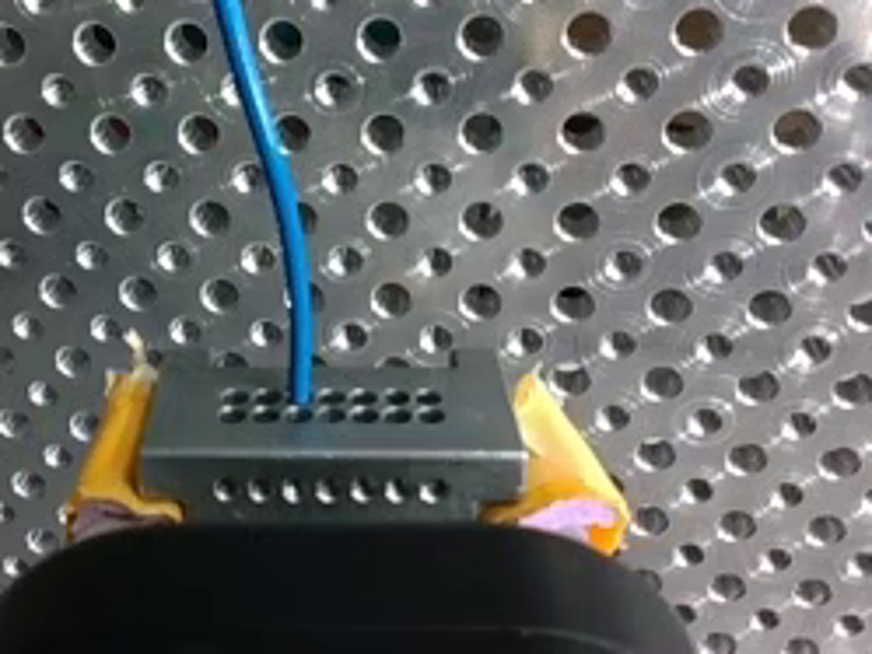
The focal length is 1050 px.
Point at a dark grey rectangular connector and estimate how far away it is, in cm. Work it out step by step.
Position in the image: (400, 449)
Endpoints: (145, 435), (520, 435)
Size in pixels = 520 - 145 = 375 px
True size: about 4.3 cm
Depth = focal length * true size / size in pixels = 1050 * 4.3 / 375 = 12.0 cm
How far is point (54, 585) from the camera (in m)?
0.085
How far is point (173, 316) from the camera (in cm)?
25.1
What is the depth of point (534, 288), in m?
0.232
